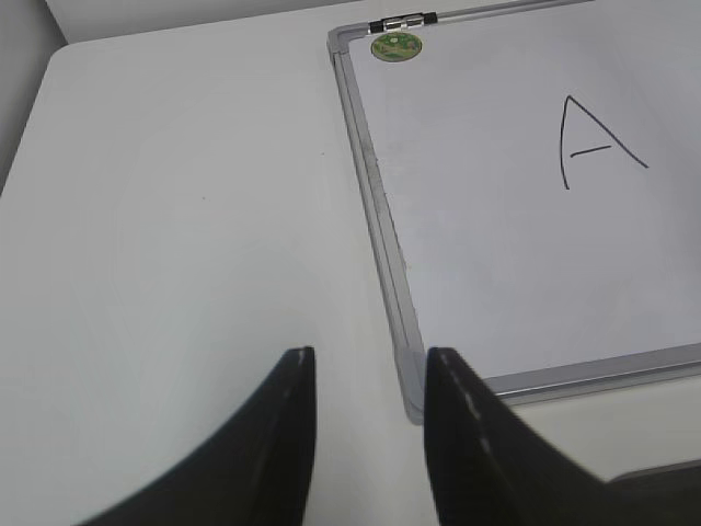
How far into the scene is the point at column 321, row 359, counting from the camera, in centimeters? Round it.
38 centimeters
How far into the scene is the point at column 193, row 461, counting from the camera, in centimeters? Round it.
8 centimeters
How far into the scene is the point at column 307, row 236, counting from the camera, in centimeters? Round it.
45 centimeters
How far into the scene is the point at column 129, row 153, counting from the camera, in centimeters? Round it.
53 centimeters
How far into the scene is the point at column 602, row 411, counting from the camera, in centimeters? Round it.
34 centimeters
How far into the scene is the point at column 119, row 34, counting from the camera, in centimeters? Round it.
70 centimeters
